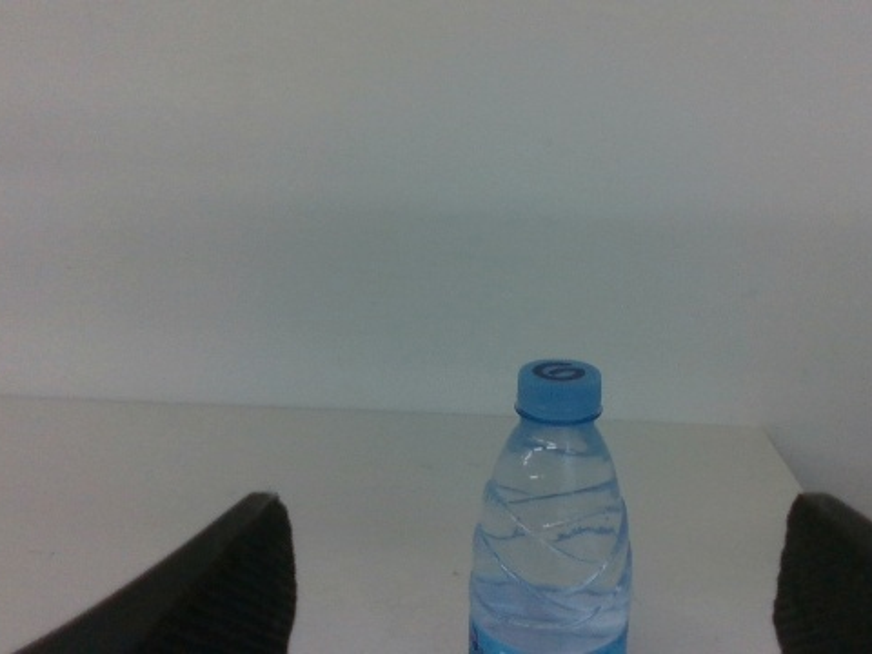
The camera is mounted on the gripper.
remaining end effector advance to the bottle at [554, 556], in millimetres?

Approximately 152 mm.

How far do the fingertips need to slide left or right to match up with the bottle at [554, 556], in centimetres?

1.5 cm right.

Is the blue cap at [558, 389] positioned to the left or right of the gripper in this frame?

Right.

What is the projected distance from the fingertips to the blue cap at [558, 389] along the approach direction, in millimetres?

Approximately 173 mm.

